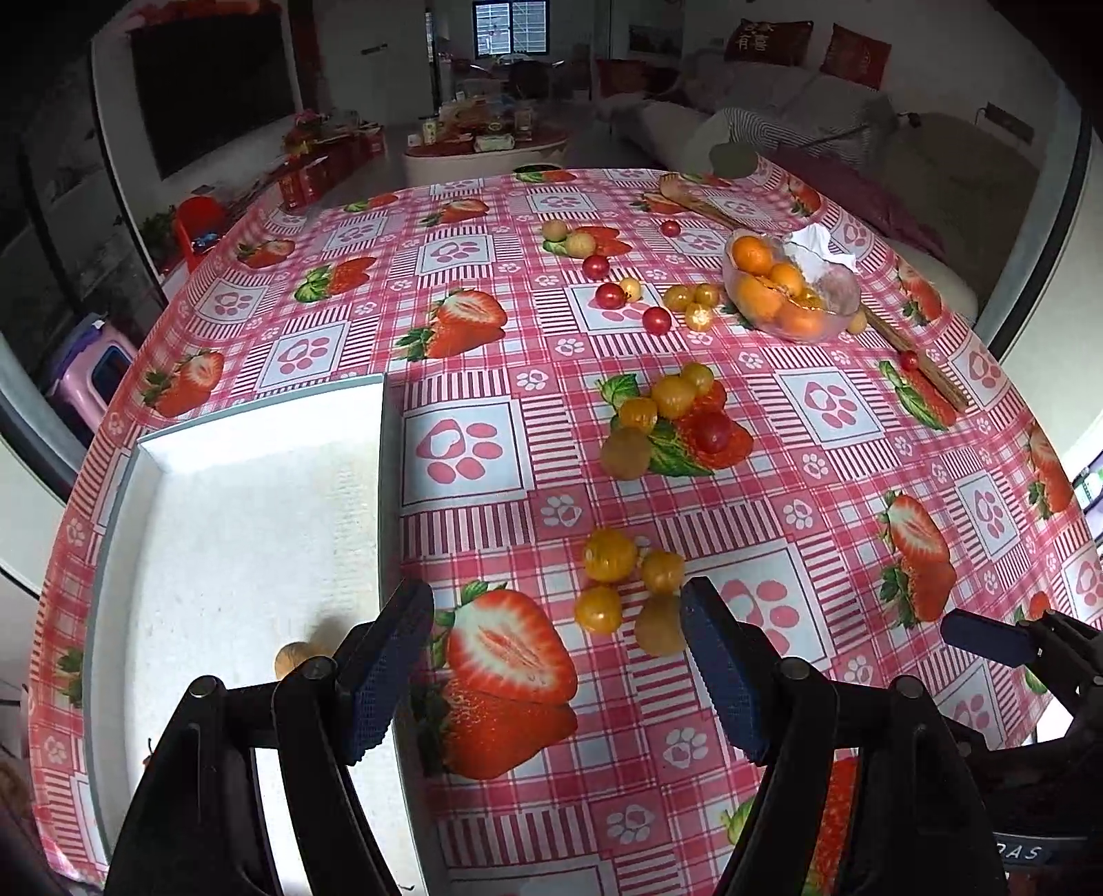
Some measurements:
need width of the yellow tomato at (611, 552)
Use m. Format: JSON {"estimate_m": 0.023}
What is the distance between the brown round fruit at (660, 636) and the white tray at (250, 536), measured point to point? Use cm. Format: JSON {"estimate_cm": 21.6}
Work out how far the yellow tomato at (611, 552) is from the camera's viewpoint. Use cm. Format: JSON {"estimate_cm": 17.7}
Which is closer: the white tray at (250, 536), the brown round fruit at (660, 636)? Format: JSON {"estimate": "brown round fruit"}
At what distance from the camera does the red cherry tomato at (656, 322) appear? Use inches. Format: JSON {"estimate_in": 10.9}
